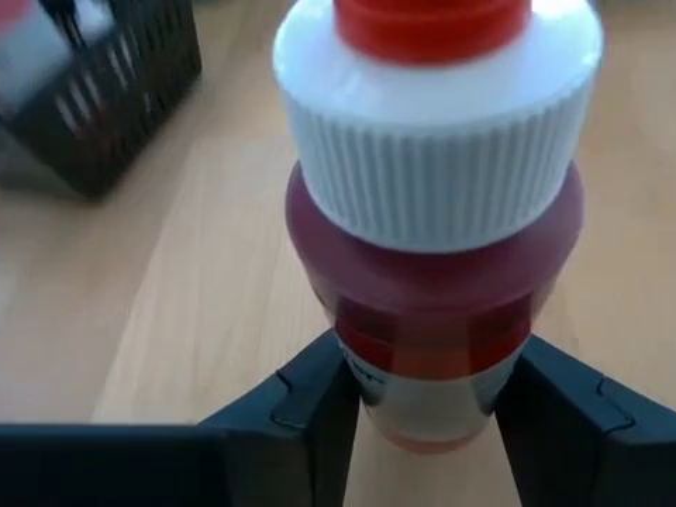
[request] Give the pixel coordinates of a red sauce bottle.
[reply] x=434, y=304
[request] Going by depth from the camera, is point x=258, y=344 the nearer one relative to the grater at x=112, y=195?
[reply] No grater visible.
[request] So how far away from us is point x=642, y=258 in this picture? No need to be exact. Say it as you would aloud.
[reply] Fourteen centimetres.
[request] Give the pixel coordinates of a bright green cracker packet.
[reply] No bright green cracker packet visible.
